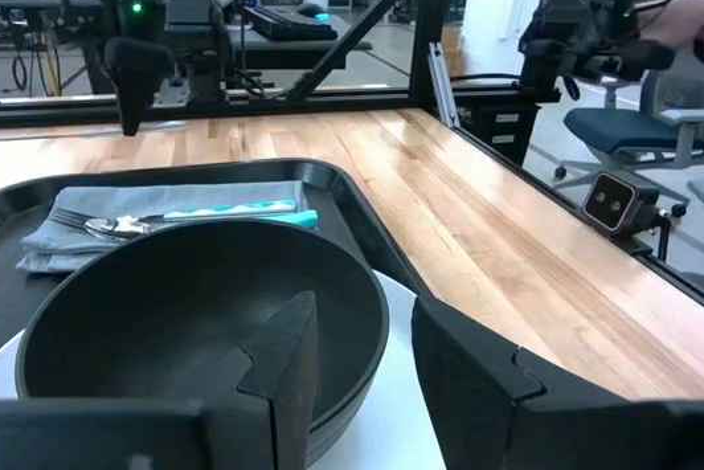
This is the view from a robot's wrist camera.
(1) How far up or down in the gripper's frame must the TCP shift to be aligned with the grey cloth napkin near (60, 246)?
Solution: Move 0.070 meters down.
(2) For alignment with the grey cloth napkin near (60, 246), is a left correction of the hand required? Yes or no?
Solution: Yes
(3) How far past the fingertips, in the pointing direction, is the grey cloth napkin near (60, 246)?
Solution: 0.222 meters ahead.
